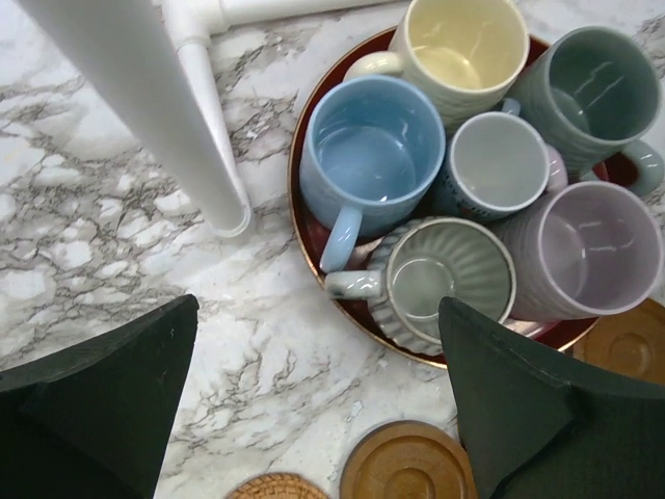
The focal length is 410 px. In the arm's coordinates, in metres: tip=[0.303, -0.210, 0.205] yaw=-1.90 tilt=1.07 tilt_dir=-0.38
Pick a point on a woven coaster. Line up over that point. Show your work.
Woven coaster: pixel (289, 480)
Where the gripper would land: (308, 321)
Error right in the image ≈ -0.013 m
Error up in the image ≈ -0.122 m
Image right, in the arm's axes = (cos(yaw), sin(yaw)) = (cos(-1.90), sin(-1.90)) = (-0.323, -0.946)
Image up, in the arm's axes = (-sin(yaw), cos(yaw)) = (0.946, -0.323)
Move = error right × image right + error up × image up = -0.013 × (-0.323, -0.946) + (-0.122) × (0.946, -0.323) = (-0.111, 0.052) m
New position = tip + move = (0.303, -0.210) + (-0.111, 0.052) = (0.192, -0.158) m
Length of the move = √((-0.111)² + 0.052²) = 0.123 m
Already lined up (within 0.02 m)? 0.123 ≥ 0.02, so no
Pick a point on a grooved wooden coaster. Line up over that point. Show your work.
Grooved wooden coaster: pixel (407, 457)
Where the gripper would land: (308, 321)
Error right in the image ≈ 0.079 m
Error up in the image ≈ -0.106 m
Image right, in the arm's axes = (cos(yaw), sin(yaw)) = (cos(-1.90), sin(-1.90)) = (-0.323, -0.946)
Image up, in the arm's axes = (-sin(yaw), cos(yaw)) = (0.946, -0.323)
Move = error right × image right + error up × image up = 0.079 × (-0.323, -0.946) + (-0.106) × (0.946, -0.323) = (-0.126, -0.040) m
New position = tip + move = (0.303, -0.210) + (-0.126, -0.040) = (0.177, -0.250) m
Length of the move = √((-0.126)² + (-0.040)²) = 0.132 m
Already lined up (within 0.02 m)? 0.132 ≥ 0.02, so no
